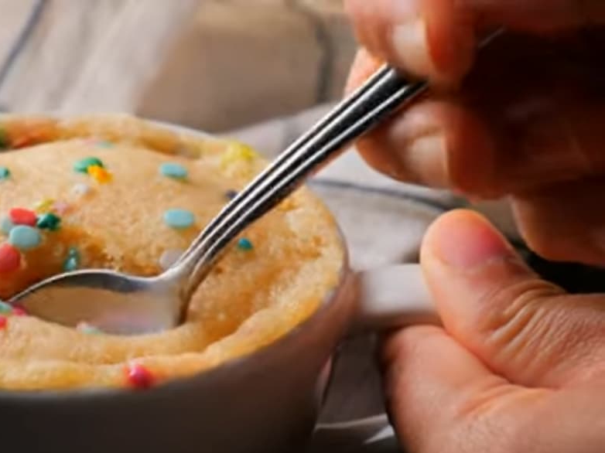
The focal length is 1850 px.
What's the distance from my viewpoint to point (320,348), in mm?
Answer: Its depth is about 336 millimetres.
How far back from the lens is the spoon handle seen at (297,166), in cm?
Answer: Maybe 34.5 centimetres.
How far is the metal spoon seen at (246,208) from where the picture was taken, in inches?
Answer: About 13.7 inches.
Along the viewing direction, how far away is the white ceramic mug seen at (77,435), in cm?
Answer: The camera is 31.2 centimetres from the white ceramic mug seen at (77,435).
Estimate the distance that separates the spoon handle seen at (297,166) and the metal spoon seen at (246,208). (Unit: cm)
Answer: approx 1.3 centimetres
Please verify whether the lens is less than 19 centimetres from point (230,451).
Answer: No.
